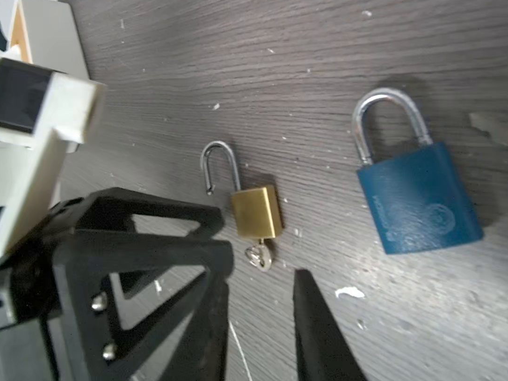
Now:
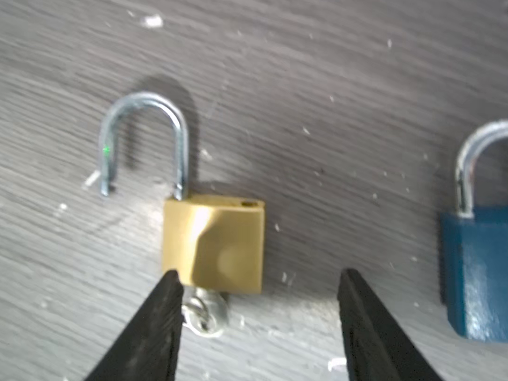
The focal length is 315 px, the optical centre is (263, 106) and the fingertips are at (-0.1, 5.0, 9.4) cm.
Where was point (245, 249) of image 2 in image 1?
[262, 212]
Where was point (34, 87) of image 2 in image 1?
[188, 153]
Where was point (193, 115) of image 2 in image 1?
[236, 146]
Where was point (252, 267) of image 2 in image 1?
[268, 222]
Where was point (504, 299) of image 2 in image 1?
[398, 219]
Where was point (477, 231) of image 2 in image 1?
[367, 172]
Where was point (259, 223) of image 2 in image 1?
[264, 195]
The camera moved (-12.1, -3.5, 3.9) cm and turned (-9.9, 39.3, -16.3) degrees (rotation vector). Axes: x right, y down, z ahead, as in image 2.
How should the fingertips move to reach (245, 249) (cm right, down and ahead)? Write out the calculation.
Match in image 1: (262, 212)
Lens distortion: small
Corrected for the turn = (262, 212) rotated by (9.9, -39.3, 16.3) degrees = (-22, 134)
Disparity in x = -22 − 245 = -267 px
Pixels from centre = -22 − 263 = -285 px
Depth = (focal length × move right − pixels from centre × move ahead) ÷ disparity = (315 × (-12.1) − (-285) × 3.9) ÷ (-267) = (-3811.5 − (-1111.5)) ÷ (-267) = -2700 ÷ (-267) = 10.1 cm
Right of the camera ≈ -0.6 cm
Down from the camera ≈ 4.3 cm
Offset = (right, down, depth) − fingertips = (-0.6, 4.3, 10.1) − (-0.1, 5.0, 9.4) = (-0.5, -0.7, 0.7) cm
Between the fingers? maybe
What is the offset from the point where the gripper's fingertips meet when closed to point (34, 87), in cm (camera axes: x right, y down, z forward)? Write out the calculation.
Match in image 1: (188, 153)
Lens distortion: small
Corrected for the turn = (188, 153) rotated by (9.9, -39.3, 16.3) degrees = (-155, 26)
Disparity in x = -155 − 34 = -189 px
Pixels from centre = -155 − 263 = -418 px
Depth = (focal length × move right − pixels from centre × move ahead) ÷ disparity = (315 × (-12.1) − (-418) × 3.9) ÷ (-189) = (-3811.5 − (-1630.2)) ÷ (-189) = -2181.3 ÷ (-189) = 11.5 cm
Right of the camera = (x − centre x) × depth ÷ focal length = (34 − 263) × 11.5 ÷ 315 = -8.4 cm
Down from the camera = (y − centre y) × depth ÷ focal length = (87 − 106) × 11.5 ÷ 315 = -0.7 cm
Offset = (right, down, depth) − fingertips = (-8.4, -0.7, 11.5) − (-0.1, 5.0, 9.4) = (-8.3, -5.7, 2.1) cm
Between the fingers? no
